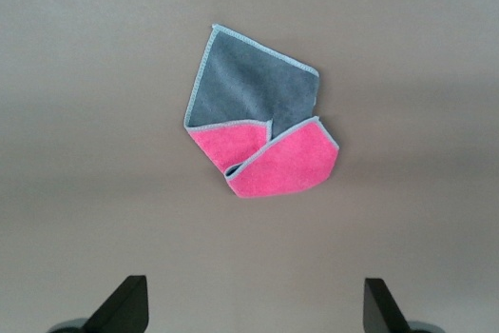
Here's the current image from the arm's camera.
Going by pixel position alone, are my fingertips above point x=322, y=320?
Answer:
yes
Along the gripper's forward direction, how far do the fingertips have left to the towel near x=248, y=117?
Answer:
about 29 cm
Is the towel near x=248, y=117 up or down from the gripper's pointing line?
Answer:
up
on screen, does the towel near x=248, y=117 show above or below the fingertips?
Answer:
above
